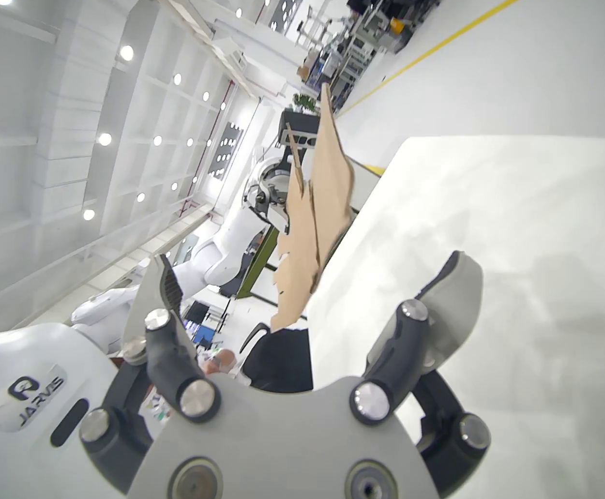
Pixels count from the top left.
Report the depth value at pixel [138, 341].
Answer:
8 cm
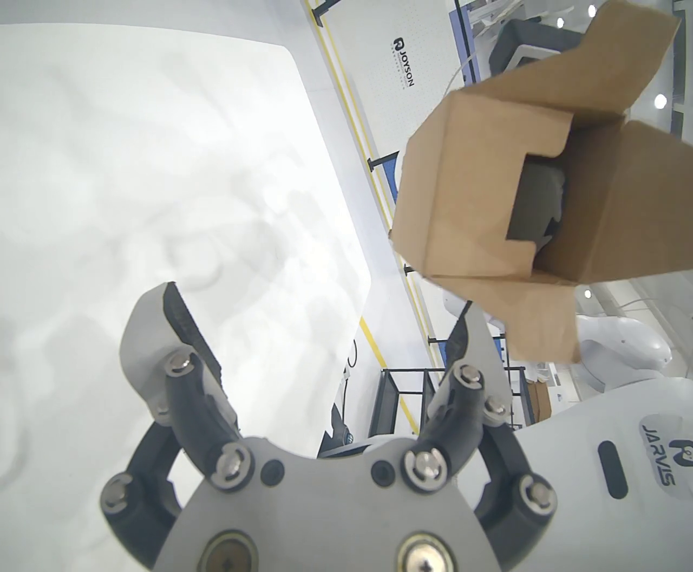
Report the depth value at pixel [511, 30].
Answer:
15 cm
